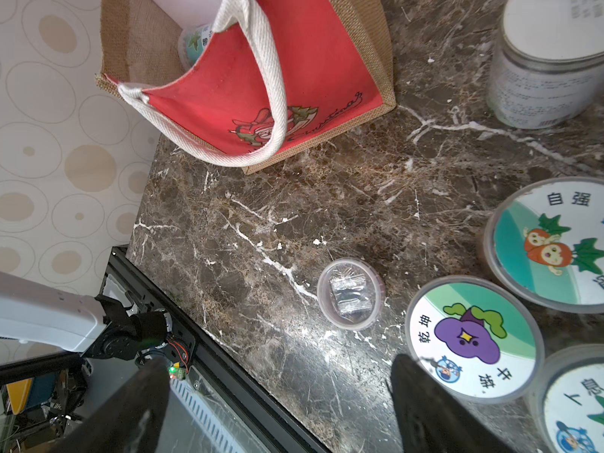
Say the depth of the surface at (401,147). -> 32.6 centimetres
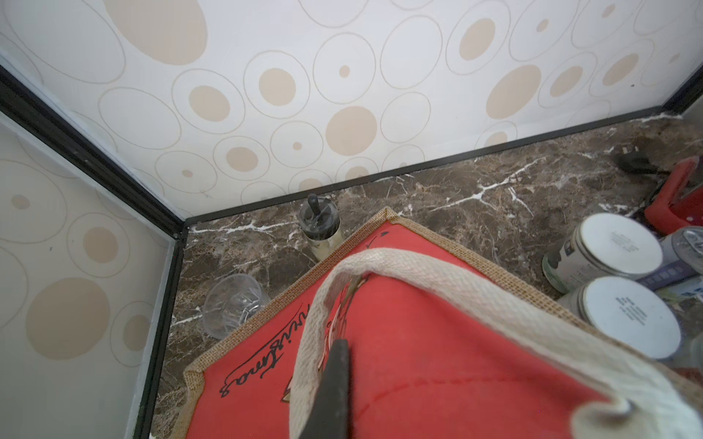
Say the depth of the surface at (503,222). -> 45.5 centimetres
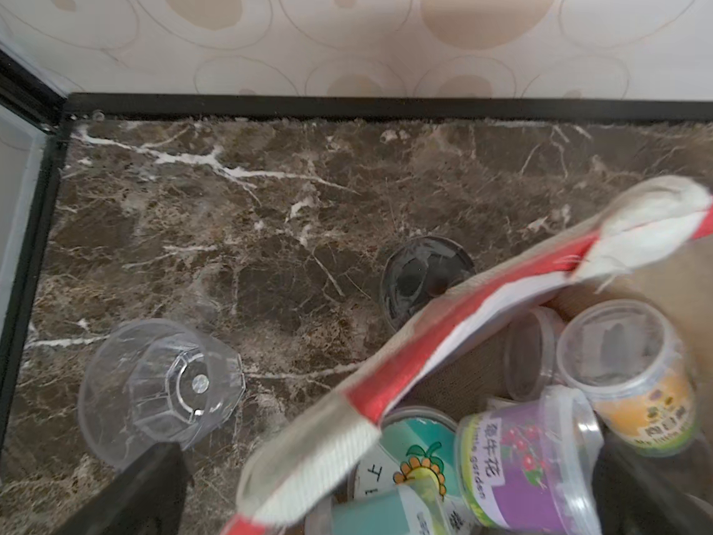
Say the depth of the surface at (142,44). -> 37.6 centimetres
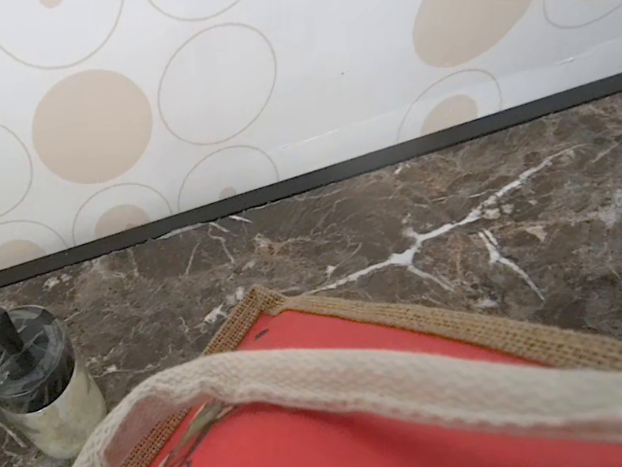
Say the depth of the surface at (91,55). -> 39.2 centimetres
